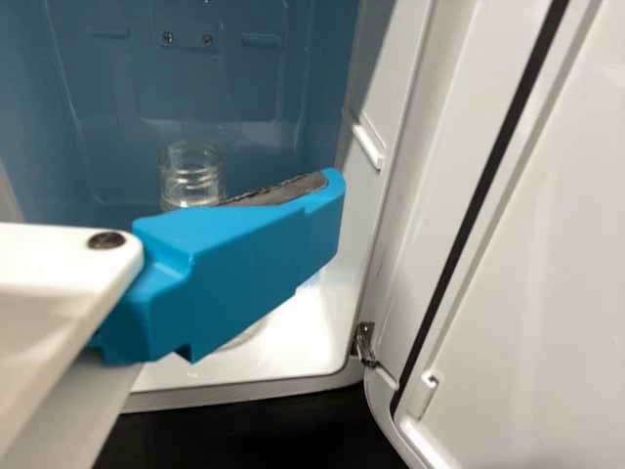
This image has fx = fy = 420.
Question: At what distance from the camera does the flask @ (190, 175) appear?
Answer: Approximately 22.8cm.

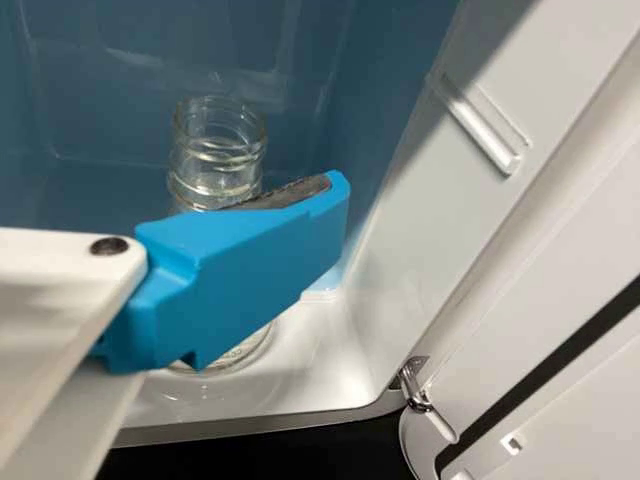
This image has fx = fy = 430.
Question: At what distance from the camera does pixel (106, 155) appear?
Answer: Approximately 33.4cm.

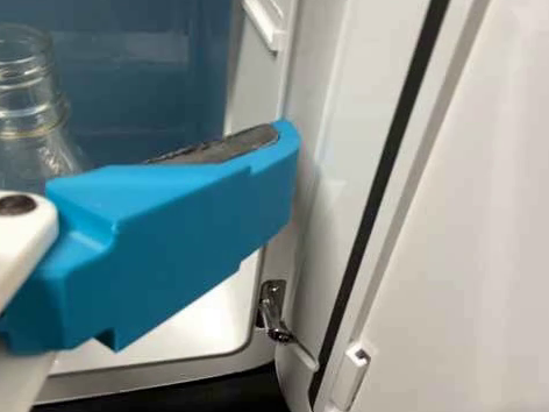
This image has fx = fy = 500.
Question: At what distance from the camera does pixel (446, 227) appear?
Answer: Approximately 15.0cm.

